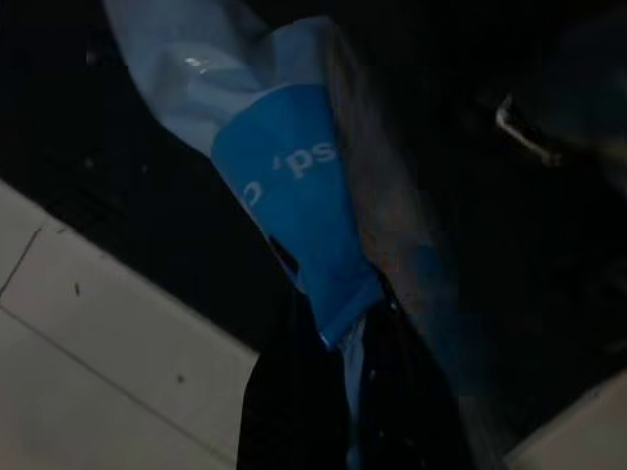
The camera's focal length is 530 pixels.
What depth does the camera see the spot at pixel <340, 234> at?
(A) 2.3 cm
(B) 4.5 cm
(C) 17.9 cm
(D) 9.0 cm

D

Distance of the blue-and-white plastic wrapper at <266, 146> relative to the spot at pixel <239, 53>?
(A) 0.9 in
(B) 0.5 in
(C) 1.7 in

A

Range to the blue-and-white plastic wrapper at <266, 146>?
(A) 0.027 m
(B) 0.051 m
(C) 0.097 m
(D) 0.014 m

C

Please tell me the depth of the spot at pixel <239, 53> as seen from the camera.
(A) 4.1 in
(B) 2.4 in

A

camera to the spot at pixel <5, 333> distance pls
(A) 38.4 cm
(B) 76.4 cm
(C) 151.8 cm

B

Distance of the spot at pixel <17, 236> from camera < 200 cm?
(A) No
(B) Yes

B

